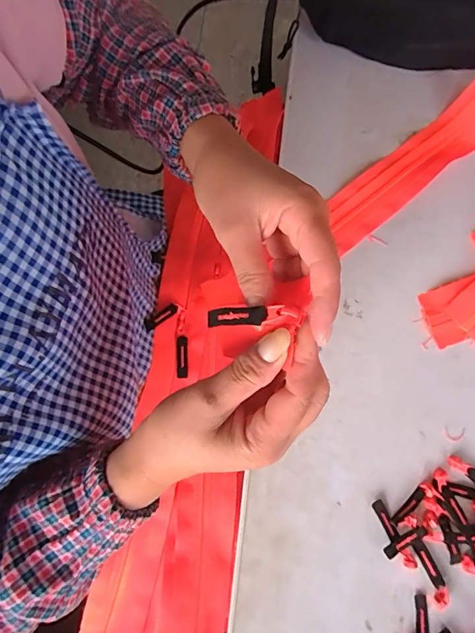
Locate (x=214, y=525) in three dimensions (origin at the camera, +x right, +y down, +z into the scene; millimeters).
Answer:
(-25, 219, 415)

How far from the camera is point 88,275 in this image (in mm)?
287

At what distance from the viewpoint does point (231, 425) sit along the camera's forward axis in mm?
225

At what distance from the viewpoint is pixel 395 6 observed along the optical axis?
0.42 meters

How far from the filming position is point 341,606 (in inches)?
15.29

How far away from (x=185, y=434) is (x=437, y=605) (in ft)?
1.15

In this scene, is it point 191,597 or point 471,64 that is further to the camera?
point 471,64

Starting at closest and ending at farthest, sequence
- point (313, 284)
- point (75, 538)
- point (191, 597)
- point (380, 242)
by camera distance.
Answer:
point (313, 284)
point (75, 538)
point (191, 597)
point (380, 242)

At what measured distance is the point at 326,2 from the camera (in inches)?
17.58

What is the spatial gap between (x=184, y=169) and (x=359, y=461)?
1.085 ft

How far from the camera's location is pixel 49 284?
0.26 m

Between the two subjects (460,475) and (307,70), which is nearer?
(460,475)

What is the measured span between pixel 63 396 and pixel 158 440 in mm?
90

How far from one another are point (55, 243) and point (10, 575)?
0.21 meters

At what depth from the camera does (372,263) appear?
45.9cm

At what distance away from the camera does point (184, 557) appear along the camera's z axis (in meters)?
0.40

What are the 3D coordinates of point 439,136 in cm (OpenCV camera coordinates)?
(24.1, -21.5, 47.4)

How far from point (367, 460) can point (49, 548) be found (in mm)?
301

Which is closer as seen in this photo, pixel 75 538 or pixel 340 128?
pixel 75 538

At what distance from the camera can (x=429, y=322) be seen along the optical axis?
44.1cm

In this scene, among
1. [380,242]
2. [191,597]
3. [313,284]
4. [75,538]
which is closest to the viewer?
[313,284]

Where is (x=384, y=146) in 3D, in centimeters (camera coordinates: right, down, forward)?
(17.9, -20.6, 48.2)

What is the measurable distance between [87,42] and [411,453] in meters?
0.47
